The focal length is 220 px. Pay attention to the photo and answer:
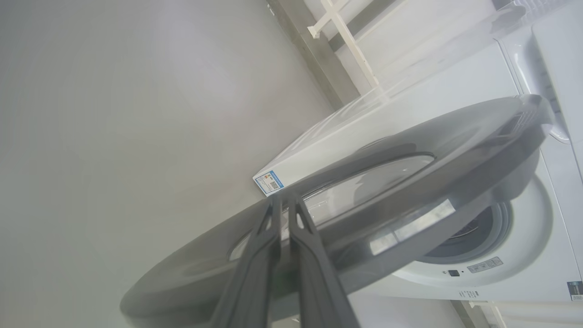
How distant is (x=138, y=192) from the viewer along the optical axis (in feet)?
1.882

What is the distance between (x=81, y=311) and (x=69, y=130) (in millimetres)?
409

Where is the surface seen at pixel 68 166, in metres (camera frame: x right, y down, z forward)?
(-0.517, -0.019, 0.490)

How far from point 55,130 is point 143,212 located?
0.277m

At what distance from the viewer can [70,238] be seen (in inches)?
17.64

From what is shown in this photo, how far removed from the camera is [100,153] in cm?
54.4

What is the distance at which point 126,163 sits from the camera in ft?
1.893

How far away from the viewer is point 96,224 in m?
0.488

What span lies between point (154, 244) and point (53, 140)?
33.6cm

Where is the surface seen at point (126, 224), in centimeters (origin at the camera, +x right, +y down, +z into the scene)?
(-40.3, 12.1, 53.0)

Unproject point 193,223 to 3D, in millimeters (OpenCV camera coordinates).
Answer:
(-283, 140, 633)

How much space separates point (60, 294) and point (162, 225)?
23.1 centimetres

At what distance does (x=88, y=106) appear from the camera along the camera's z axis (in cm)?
54.8

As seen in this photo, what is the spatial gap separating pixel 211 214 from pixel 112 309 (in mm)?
309

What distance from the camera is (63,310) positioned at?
15.76 inches

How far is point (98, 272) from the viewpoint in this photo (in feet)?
1.505

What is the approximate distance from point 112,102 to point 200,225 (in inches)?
16.27

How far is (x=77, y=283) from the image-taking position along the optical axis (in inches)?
16.93
